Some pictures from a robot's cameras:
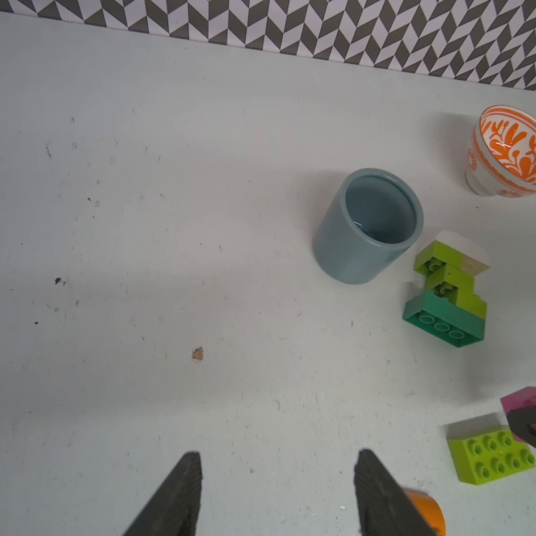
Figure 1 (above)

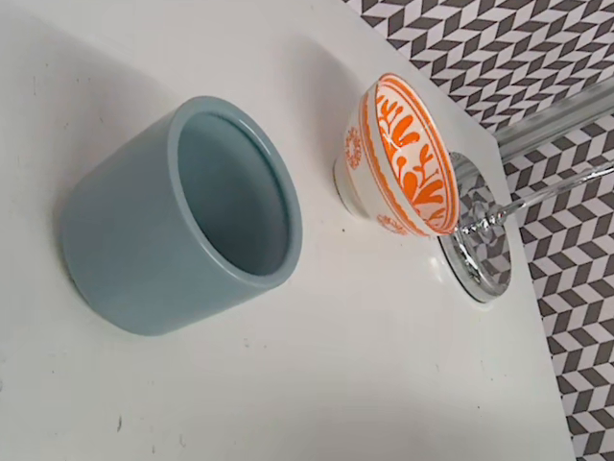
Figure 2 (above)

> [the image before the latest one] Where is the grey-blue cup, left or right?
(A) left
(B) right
(B) right
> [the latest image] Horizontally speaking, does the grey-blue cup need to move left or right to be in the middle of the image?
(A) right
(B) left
(A) right
